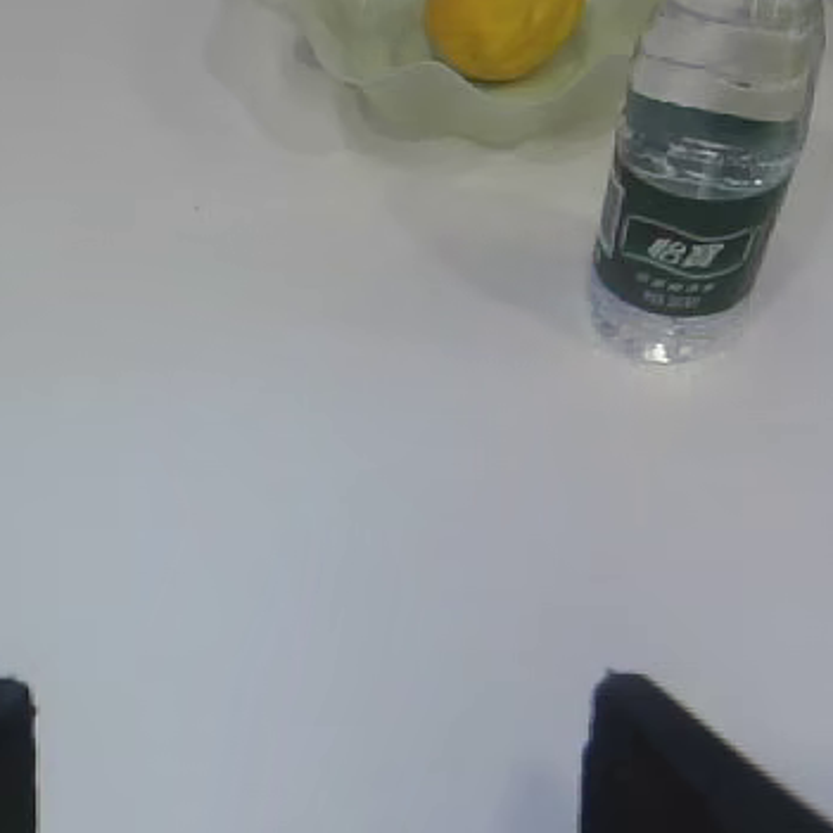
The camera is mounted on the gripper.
Operator: how far do I still have to push forward to be even with the bottle at [732, 46]
In m, please.
Robot: 0.277 m
Operator: Compute the x-y correction (end-effector frame, no approach) needed to point the gripper at the bottle at [732, 46]. In m, please.
Robot: 0.130 m right / 0.060 m up
